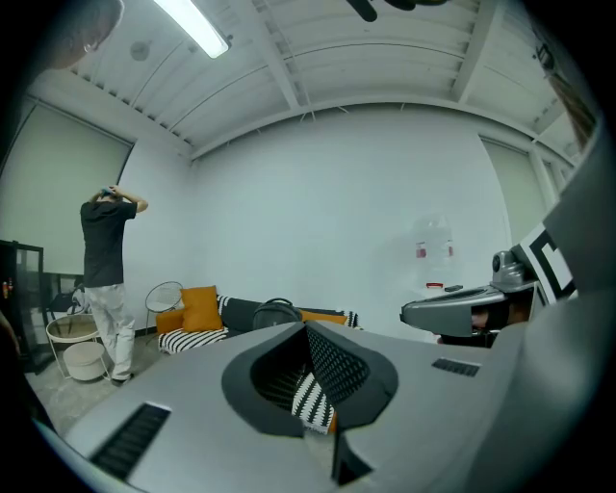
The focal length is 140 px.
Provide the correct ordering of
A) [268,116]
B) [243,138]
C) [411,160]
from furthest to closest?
[243,138] > [268,116] > [411,160]

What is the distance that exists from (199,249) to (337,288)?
1.726 metres

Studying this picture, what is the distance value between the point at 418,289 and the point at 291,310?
96.7 centimetres

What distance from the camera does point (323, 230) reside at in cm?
121.2

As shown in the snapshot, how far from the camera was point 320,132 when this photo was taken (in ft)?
4.366

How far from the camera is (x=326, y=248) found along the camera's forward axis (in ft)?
3.903

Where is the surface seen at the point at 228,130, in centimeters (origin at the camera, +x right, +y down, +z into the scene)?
(-108.9, -158.4, 150.6)

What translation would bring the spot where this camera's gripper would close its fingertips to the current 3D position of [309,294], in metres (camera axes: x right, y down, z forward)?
(-0.004, 0.345, 1.079)

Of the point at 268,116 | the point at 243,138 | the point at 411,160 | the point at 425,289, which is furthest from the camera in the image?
the point at 243,138

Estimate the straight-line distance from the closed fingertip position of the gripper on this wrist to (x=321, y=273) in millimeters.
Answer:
1087

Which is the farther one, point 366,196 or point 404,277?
point 366,196

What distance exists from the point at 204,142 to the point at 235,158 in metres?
0.779

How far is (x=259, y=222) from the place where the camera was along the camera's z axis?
1.395 m

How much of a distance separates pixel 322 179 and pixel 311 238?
1.835ft

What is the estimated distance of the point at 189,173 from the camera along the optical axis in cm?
181.6

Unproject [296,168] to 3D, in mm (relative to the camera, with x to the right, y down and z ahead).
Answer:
(-120, -782, 1347)

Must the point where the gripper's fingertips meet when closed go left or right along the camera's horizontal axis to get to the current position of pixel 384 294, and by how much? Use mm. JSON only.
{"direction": "right", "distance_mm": 581}

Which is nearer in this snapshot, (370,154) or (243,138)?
(370,154)

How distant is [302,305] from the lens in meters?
1.193

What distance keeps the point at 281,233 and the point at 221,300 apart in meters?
0.978

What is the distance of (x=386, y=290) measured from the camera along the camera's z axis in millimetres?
1029

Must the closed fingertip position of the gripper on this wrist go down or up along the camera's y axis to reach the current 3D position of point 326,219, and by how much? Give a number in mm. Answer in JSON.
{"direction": "up", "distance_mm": 292}

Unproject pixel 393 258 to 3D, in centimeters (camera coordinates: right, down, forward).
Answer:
(65.5, 9.0, 103.7)

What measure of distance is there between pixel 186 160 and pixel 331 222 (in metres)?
2.532

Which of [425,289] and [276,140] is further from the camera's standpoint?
[276,140]

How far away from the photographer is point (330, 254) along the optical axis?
1177mm

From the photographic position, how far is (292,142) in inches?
55.35
